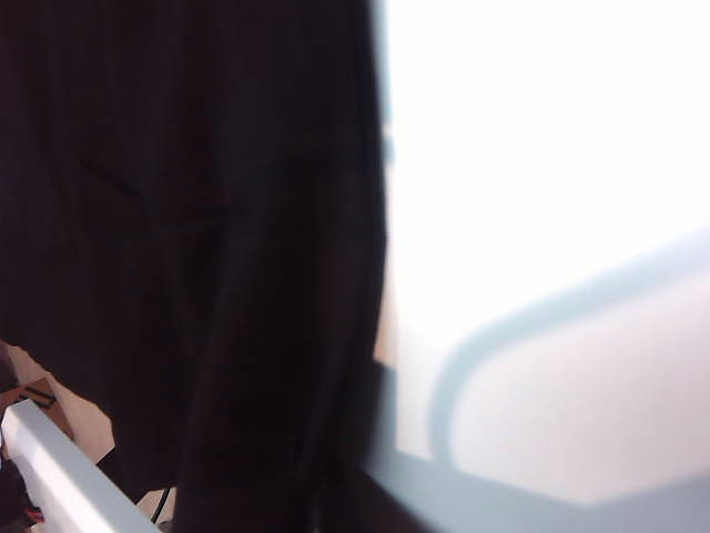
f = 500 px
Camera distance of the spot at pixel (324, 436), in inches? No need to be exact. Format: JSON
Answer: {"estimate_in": 4}
